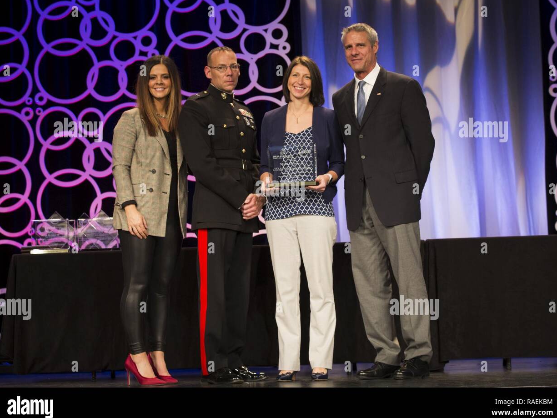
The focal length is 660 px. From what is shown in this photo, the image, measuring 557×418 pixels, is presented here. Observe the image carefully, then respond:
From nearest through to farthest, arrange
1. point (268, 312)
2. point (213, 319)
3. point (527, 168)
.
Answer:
point (213, 319), point (268, 312), point (527, 168)

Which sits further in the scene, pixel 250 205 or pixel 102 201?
pixel 102 201

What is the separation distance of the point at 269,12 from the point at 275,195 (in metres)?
2.94

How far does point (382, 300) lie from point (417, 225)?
0.45m

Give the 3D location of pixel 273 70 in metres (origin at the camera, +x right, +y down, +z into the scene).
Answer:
(-0.05, -1.24, 5.93)

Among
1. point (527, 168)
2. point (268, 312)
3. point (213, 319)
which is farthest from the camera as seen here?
point (527, 168)

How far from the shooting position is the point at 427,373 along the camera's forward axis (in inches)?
137

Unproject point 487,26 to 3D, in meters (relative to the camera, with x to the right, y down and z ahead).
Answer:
(1.85, -1.62, 5.86)

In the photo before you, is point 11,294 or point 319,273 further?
point 11,294

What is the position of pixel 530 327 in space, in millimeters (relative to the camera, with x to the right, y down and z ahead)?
(1554, 732, 4073)

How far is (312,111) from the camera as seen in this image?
3692 millimetres

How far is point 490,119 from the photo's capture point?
5853mm

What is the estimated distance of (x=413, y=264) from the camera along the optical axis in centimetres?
353

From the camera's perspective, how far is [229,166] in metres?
3.68

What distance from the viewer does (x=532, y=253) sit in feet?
13.4

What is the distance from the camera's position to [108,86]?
19.9 ft

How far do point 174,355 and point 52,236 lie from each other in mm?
1207

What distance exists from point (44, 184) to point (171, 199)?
2803 millimetres

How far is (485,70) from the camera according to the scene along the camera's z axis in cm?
587

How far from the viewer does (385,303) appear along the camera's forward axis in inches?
142

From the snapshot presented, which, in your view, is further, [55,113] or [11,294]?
[55,113]

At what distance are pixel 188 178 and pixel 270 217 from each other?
2544 millimetres

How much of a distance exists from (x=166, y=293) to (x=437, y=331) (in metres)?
1.67
